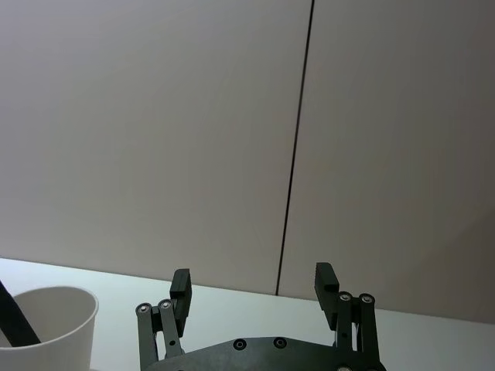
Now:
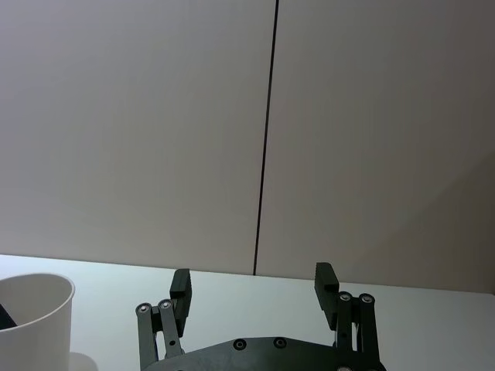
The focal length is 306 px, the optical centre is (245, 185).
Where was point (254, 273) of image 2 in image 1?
[276, 294]
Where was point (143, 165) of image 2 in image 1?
[168, 178]
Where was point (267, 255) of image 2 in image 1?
[290, 275]
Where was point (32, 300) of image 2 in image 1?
[56, 314]
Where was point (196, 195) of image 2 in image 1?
[220, 210]
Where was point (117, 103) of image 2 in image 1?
[145, 117]
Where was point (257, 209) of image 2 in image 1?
[281, 226]
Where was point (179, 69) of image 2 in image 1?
[208, 85]
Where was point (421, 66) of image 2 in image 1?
[457, 84]
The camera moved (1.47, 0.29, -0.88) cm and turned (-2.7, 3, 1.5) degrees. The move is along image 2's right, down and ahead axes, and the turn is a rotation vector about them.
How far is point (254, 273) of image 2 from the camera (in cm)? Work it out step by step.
Same point in image 1: (276, 294)
Lens distortion: small
With the camera's turn undone = (276, 294) rotated by (2.7, -3, -1.5) degrees = (262, 277)
Shift in x = 262 − 254 = 8 px, too small to triangulate
Depth ≈ 55.1 cm
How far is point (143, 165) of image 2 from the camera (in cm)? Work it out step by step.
Same point in image 1: (168, 178)
Lens distortion: small
With the camera's turn undone = (168, 178) rotated by (2.7, -3, -1.5) degrees = (150, 166)
Shift in x = 150 − 143 = 7 px, too small to triangulate
Depth ≈ 50.2 cm
